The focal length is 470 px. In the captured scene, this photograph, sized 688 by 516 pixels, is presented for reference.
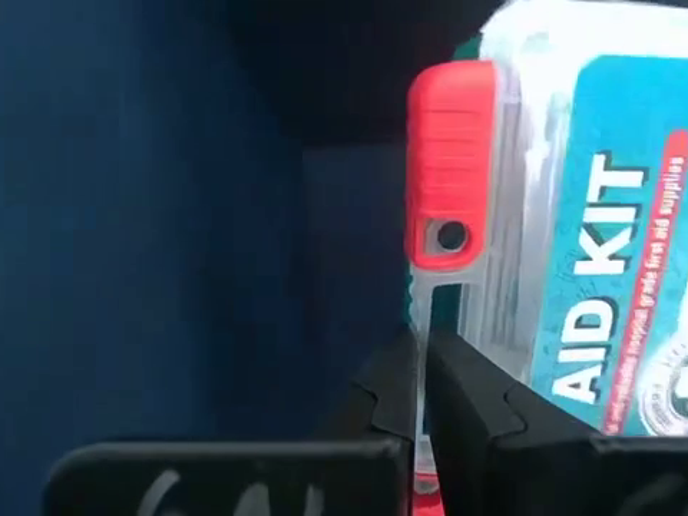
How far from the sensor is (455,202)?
94 mm

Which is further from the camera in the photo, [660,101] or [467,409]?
[660,101]

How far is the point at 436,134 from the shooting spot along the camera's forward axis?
0.090m

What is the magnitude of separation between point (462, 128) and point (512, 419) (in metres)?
0.055

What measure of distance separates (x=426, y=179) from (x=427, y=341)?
33mm

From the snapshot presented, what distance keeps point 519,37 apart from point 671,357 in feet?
0.281

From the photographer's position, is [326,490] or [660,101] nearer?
[326,490]

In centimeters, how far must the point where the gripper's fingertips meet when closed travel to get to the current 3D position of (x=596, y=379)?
4.6

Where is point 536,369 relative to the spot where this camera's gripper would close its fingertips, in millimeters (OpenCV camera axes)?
(29, 8, 0)

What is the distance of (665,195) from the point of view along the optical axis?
0.319 feet

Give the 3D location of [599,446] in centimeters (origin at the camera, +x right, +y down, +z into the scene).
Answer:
(2.0, 1.5, 3.5)

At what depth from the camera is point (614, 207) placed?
3.83 inches

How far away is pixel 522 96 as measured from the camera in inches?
3.52

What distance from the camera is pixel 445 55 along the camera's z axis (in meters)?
0.178

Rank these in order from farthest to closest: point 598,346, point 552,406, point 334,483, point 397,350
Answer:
point 598,346
point 397,350
point 552,406
point 334,483

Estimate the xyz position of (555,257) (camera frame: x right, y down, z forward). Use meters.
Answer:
(0.047, 0.000, 0.100)

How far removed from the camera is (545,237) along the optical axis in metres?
0.098

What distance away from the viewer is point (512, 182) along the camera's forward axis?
0.310ft

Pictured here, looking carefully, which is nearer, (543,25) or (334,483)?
(334,483)

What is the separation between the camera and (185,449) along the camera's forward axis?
0.035 m

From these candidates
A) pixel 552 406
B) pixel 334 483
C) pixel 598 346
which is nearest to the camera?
pixel 334 483

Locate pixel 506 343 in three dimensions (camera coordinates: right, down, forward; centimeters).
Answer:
(3.8, 2.0, 10.6)

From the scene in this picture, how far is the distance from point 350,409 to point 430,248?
43mm

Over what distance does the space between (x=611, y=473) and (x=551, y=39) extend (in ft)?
0.268

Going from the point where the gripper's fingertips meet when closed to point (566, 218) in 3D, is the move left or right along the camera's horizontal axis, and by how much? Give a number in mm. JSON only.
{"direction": "right", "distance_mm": 31}

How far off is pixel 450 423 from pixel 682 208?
73 mm
